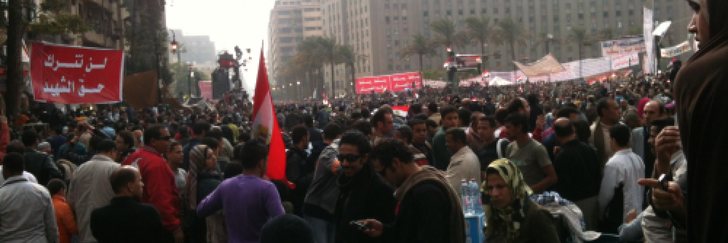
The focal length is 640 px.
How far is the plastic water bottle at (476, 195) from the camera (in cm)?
522.1
